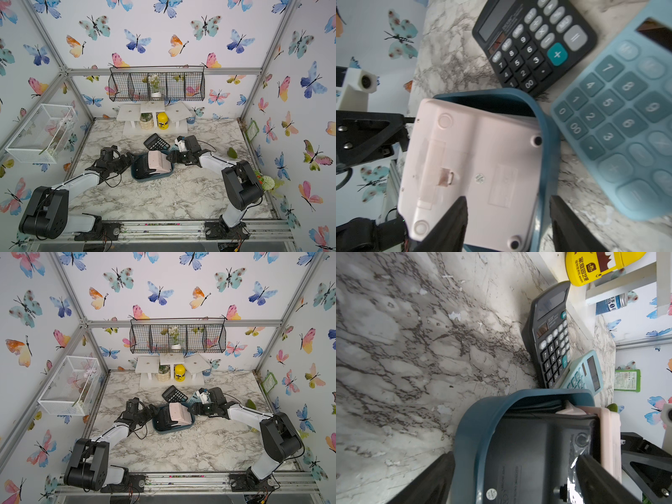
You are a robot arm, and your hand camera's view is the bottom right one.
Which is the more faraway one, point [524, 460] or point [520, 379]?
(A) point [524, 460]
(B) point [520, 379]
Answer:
B
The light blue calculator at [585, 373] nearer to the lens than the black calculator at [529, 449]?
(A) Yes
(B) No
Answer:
B
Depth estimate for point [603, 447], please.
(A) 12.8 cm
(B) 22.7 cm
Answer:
A
